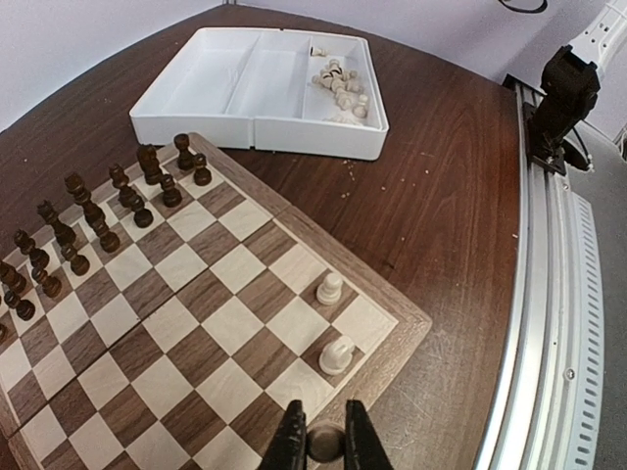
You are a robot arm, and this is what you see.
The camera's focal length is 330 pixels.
How far back from the lens is the spot at pixel (259,361) (cm)? No need to be exact. Digits only.
19
How much farther from the camera is the spot at pixel (431,100) than the spot at pixel (311,393) (cm)? No need to be exact. Digits only.
26
Between the spot at pixel (204,444) and the spot at pixel (193,148), which is further from where the shot was taken?
spot at pixel (193,148)
Find the distance between the spot at pixel (324,161) and the camera. (Unit: cm) No need to be exact. Digits only.
34
From where this photo was taken, how far away is the spot at pixel (406,224) (cm)? No need to be exact. Digits only.
30
The spot at pixel (311,393) to the spot at pixel (259,361), how far (cm)? No need to be exact. Digits only.
4
Report the point-to-point distance between the spot at pixel (324,161) and the spot at pixel (193,148). (Unit: cm) No need to be exact. Digits only.
13
How far apart are the spot at pixel (431,100) and the spot at pixel (204,444) in real space, point to point (cm)? No need to be exact. Digits only.
50
